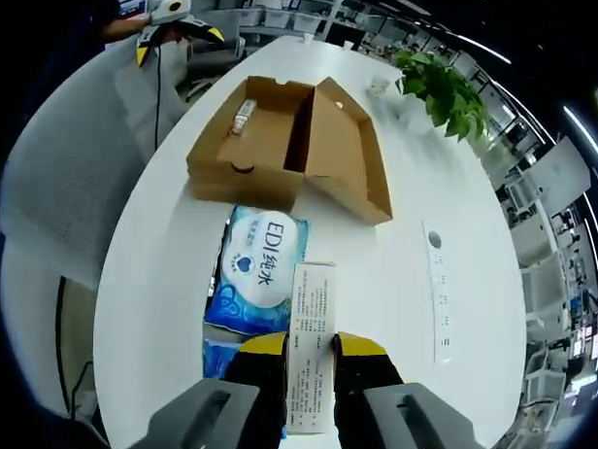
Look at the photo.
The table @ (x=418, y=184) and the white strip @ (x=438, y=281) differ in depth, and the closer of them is the white strip.
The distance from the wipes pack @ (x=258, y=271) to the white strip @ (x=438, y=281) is 338 mm.
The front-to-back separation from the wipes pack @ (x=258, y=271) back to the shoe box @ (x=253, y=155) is 160 mm.
